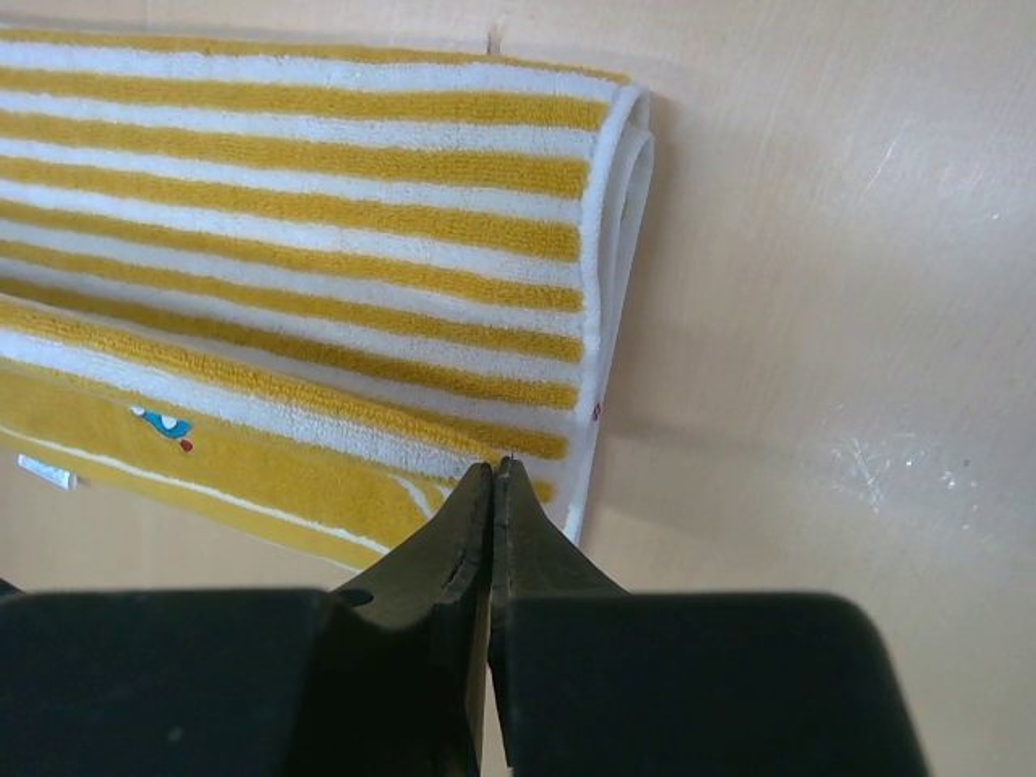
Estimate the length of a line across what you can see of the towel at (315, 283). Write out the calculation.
Real size ~ 18.8 cm
Opposite edges: (300, 548), (329, 45)
Size in pixels = sqrt((329 - 300)**2 + (548 - 45)**2) = 504 px
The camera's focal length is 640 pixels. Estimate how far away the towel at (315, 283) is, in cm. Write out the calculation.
Distance = focal length * real size / size in pixels = 640 * 18.8 / 504 = 23.9 cm
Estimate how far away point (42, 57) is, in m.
0.230
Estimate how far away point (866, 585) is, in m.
0.198
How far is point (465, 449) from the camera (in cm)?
18.0
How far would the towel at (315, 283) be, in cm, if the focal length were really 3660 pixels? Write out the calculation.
Distance = focal length * real size / size in pixels = 3660 * 18.8 / 504 = 136.5 cm
